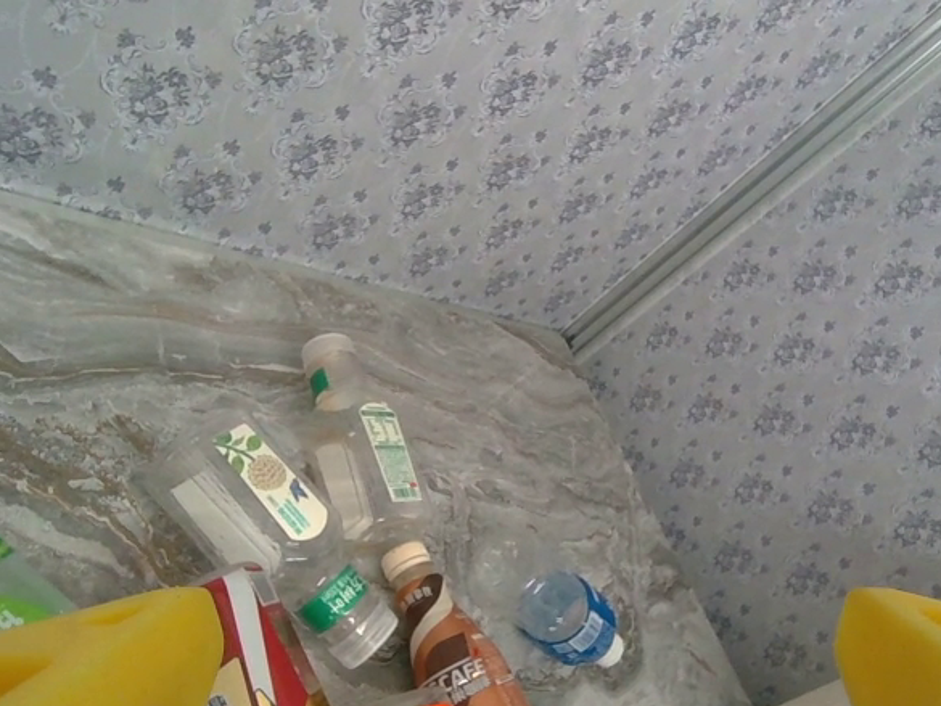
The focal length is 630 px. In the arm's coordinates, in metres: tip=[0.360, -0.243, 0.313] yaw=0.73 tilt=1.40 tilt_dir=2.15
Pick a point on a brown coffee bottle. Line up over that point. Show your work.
Brown coffee bottle: pixel (454, 677)
Where the gripper would land: below the image
Offset right in the image ≈ 0.157 m
Offset up in the image ≈ 0.136 m
Image right, in the arm's axes = (cos(yaw), sin(yaw)) = (cos(0.73), sin(0.73)) = (0.745, 0.667)
Image up, in the arm's axes = (-sin(yaw), cos(yaw)) = (-0.667, 0.745)
Move = offset right × image right + offset up × image up = 0.157 × (0.745, 0.667) + 0.136 × (-0.667, 0.745) = (0.026, 0.206) m
Goal = tip + move = (0.360, -0.243) + (0.026, 0.206) = (0.386, -0.037) m
Distance to move = √(0.026² + 0.206²) = 0.208 m
Lined up before the move (within 0.02 m)? 0.208 ≥ 0.02, so no
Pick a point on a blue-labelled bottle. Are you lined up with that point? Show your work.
Blue-labelled bottle: pixel (573, 618)
Where the gripper would land: below the image
Offset right in the image ≈ 0.256 m
Offset up in the image ≈ 0.211 m
Image right, in the arm's axes = (cos(yaw), sin(yaw)) = (cos(0.73), sin(0.73)) = (0.745, 0.667)
Image up, in the arm's axes = (-sin(yaw), cos(yaw)) = (-0.667, 0.745)
Move = offset right × image right + offset up × image up = 0.256 × (0.745, 0.667) + 0.211 × (-0.667, 0.745) = (0.050, 0.328) m
Goal = tip + move = (0.360, -0.243) + (0.050, 0.328) = (0.410, 0.085) m
Distance to move = √(0.050² + 0.328²) = 0.332 m
Lined up (within 0.02 m)? 0.332 ≥ 0.02, so no
